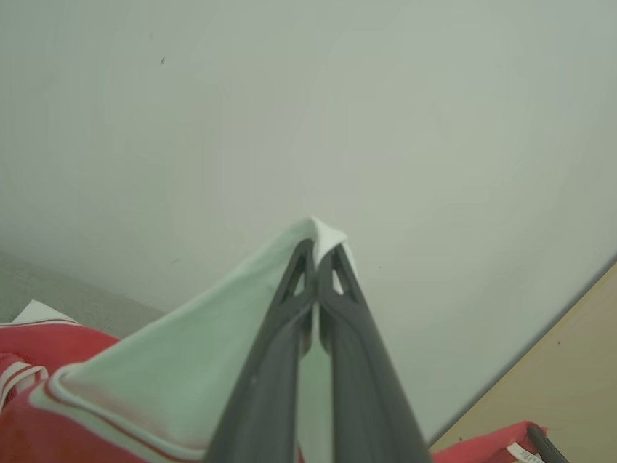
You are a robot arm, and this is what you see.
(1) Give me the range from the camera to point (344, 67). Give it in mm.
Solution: about 565 mm
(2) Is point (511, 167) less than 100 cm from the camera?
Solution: yes
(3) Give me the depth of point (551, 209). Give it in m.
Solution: about 0.936 m
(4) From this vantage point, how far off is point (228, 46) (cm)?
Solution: about 49.5 cm
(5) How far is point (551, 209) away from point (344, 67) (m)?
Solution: about 0.735 m
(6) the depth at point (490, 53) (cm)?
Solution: about 64.8 cm
